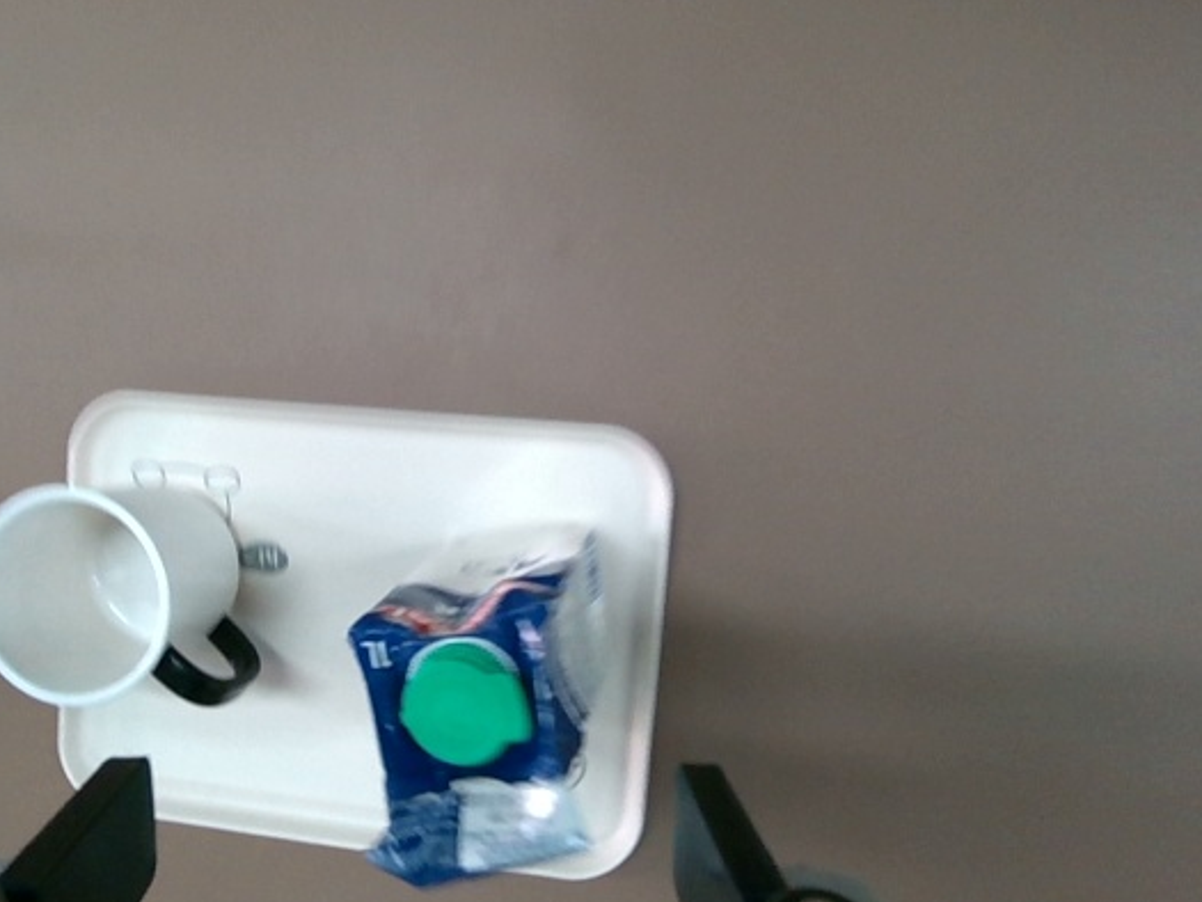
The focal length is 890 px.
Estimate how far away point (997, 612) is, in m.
0.40
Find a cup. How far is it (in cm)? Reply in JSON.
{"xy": [88, 580], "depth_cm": 43.4}
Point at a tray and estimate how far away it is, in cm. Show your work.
Pixel: (351, 488)
Opposite edges: (343, 846), (375, 410)
Span in pixels = √((375 - 343)² + (846 - 410)²) = 437 px
Physical span ≈ 22.2 cm
Depth = focal length · physical span / span in pixels = 890 · 22.2 / 437 = 45.2 cm
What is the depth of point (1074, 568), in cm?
39.6
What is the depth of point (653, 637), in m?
0.41
